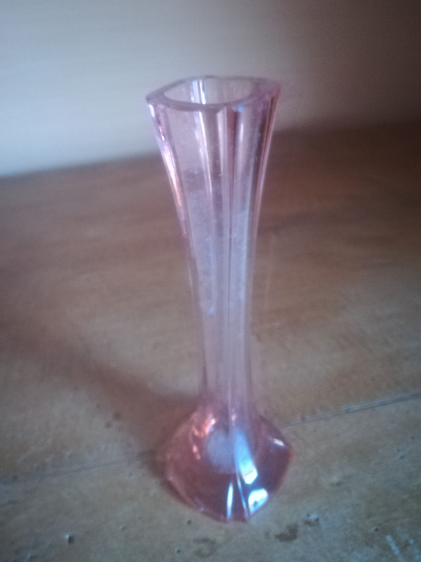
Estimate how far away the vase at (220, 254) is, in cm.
18.5
